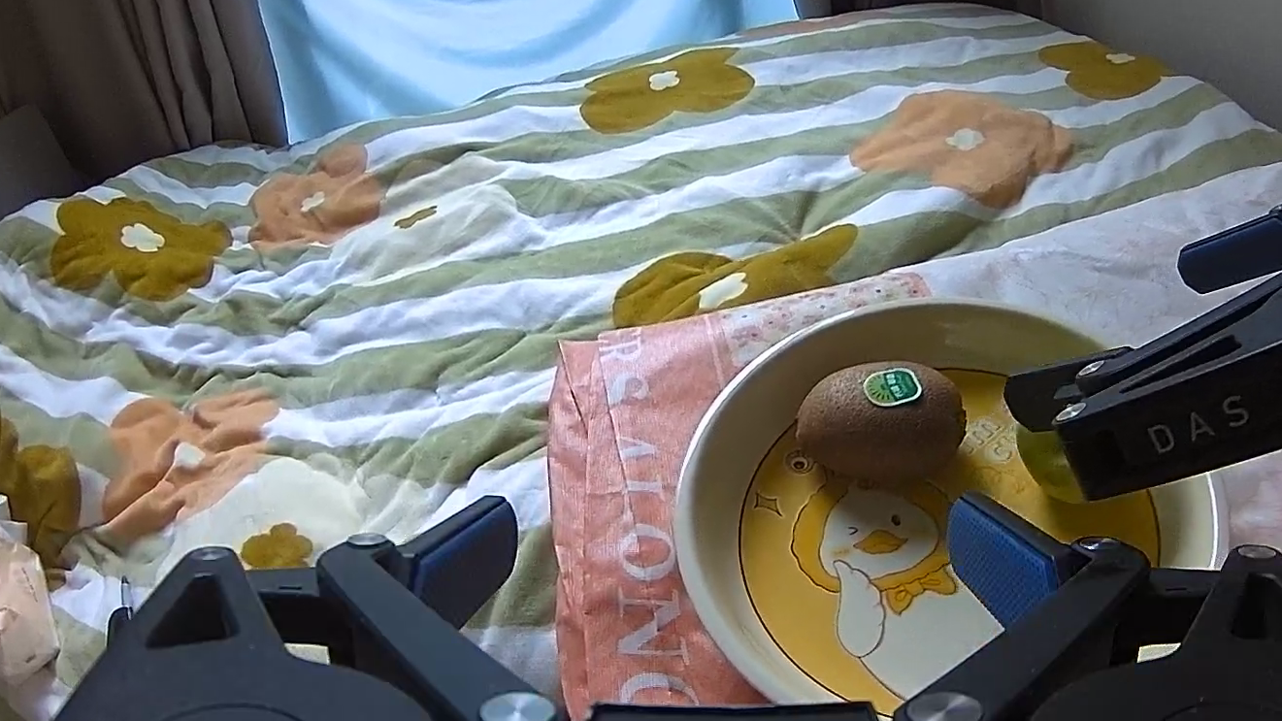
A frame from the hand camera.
Q: For the kiwi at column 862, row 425 to end up at the pink printed cloth at column 630, row 394, does it shift right or left?
A: left
Q: Is the kiwi narrow enough to fit between the fingers when they open to 85 mm? Write 1 for yes and 0 for no.
A: 1
Q: With respect to the picture, does the bowl at column 813, row 617 head down or up to reach the kiwi?
A: up
Q: Direction in the image for moving the pink printed cloth at column 630, row 394 to the bowl at column 813, row 617? Answer up or down.
A: down
